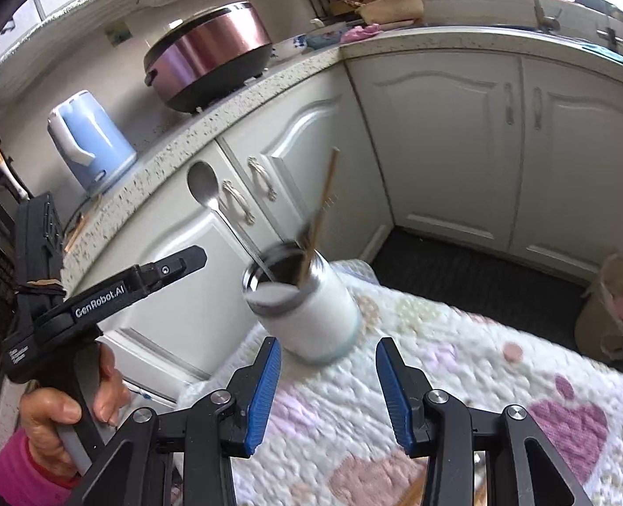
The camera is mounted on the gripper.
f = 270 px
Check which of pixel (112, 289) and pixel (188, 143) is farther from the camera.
Pixel (188, 143).
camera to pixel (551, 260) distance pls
Approx. 621 millimetres.
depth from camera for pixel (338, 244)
Approx. 798 millimetres.
